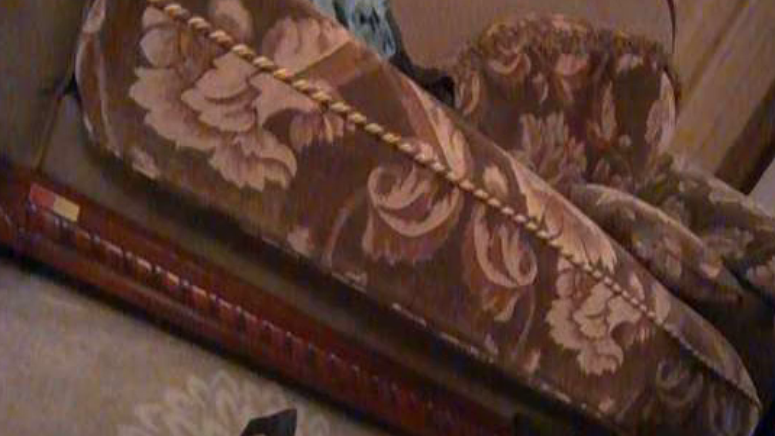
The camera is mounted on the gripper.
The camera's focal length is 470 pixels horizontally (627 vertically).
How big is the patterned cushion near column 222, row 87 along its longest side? 121.3cm
